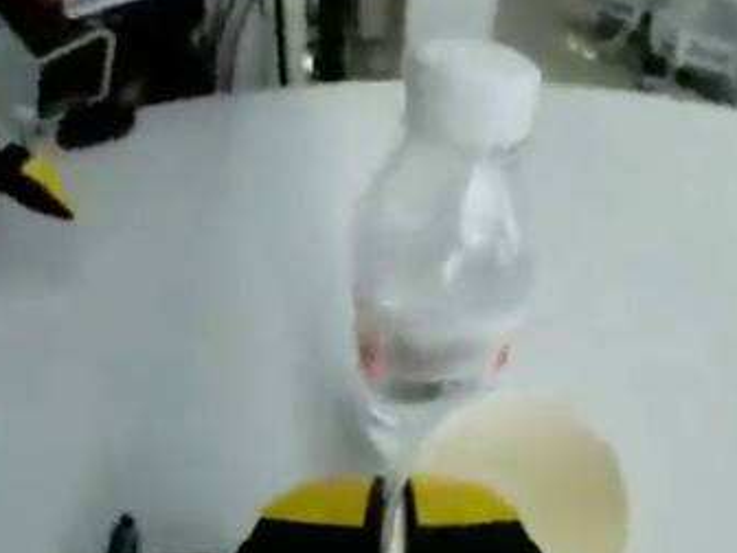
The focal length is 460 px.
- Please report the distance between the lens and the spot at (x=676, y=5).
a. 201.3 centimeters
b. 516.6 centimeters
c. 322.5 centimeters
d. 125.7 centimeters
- a.
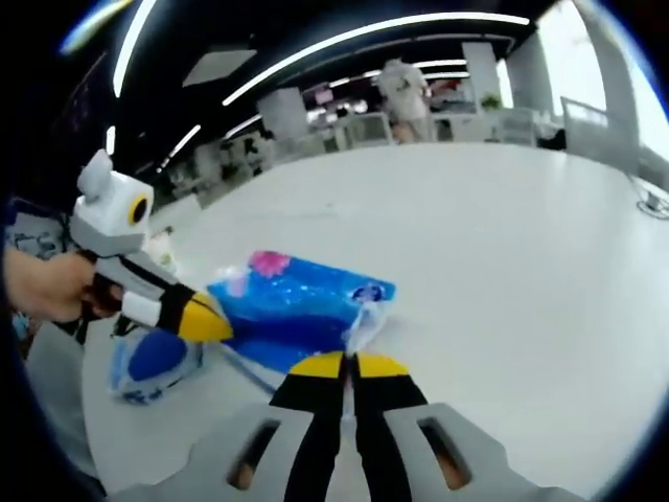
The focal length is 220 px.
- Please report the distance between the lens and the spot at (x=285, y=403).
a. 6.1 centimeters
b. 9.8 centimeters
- a.
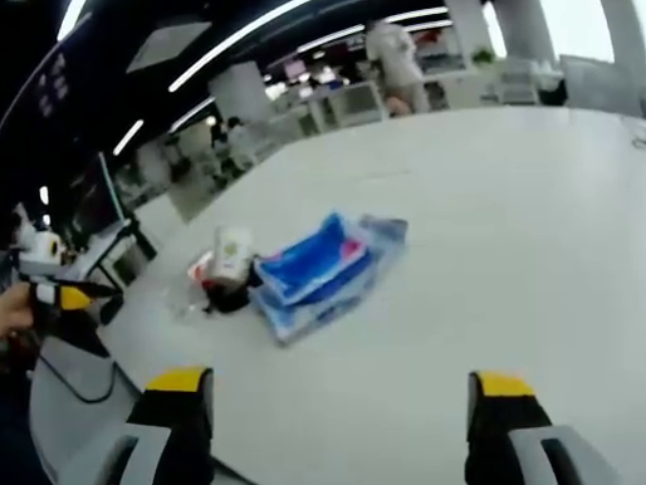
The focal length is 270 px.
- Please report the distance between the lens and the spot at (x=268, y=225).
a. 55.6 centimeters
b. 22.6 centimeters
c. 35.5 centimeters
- a.
